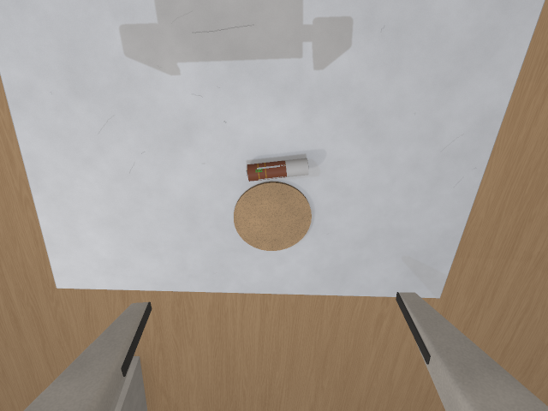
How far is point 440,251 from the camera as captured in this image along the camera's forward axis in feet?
1.527

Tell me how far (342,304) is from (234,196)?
1.381 m

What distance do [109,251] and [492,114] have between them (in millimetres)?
460

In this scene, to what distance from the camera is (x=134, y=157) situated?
1.291 ft

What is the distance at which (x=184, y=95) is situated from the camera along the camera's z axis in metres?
0.366

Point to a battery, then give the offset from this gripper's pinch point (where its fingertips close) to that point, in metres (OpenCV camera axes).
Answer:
[277,169], offset (0.004, -0.080, 0.223)

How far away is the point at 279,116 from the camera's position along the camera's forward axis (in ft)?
1.244

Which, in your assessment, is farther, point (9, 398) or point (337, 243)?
point (9, 398)

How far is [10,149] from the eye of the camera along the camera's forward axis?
128.5cm

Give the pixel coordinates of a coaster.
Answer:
(272,216)

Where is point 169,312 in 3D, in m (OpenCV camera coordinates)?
(-0.469, 0.480, 1.656)

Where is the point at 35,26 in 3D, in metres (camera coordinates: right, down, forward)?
(-0.216, -0.162, 0.333)

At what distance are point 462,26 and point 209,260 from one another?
36.9 centimetres

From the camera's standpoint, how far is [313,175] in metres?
0.411

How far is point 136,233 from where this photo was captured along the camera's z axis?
0.437 metres

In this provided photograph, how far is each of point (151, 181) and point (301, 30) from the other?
221 mm

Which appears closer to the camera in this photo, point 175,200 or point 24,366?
point 175,200

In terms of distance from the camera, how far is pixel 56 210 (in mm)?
419
